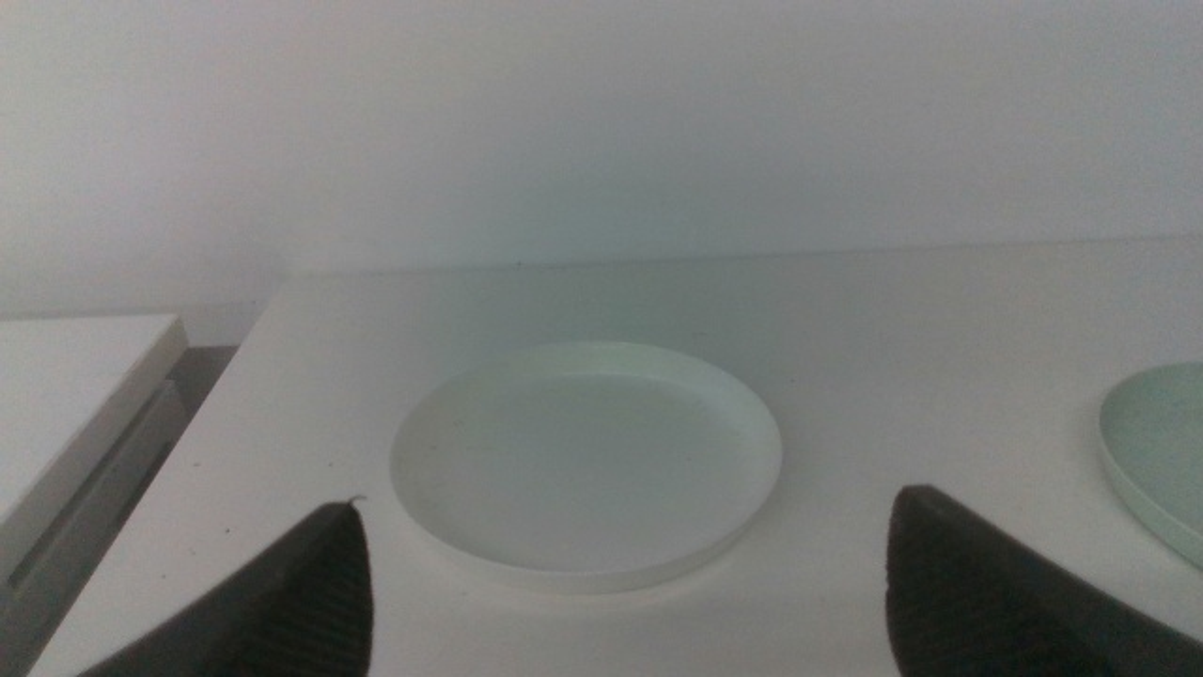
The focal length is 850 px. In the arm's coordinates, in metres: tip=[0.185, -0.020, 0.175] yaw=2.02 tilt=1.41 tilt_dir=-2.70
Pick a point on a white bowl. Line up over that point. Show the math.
White bowl: at (589, 457)
Going straight down, the gripper lands: below the image
Error right in the image ≈ -0.006 m
Error up in the image ≈ 0.253 m
Image right, in the arm's axes = (cos(yaw), sin(yaw)) = (cos(2.02), sin(2.02)) = (-0.434, 0.901)
Image up, in the arm's axes = (-sin(yaw), cos(yaw)) = (-0.901, -0.434)
Move = error right × image right + error up × image up = -0.006 × (-0.434, 0.901) + 0.253 × (-0.901, -0.434) = (-0.225, -0.115) m
Target = tip + move = (0.185, -0.020) + (-0.225, -0.115) = (-0.040, -0.135) m
Distance to move = √((-0.225)² + (-0.115)²) = 0.253 m
Lined up already (within 0.02 m)? 0.253 ≥ 0.02, so no
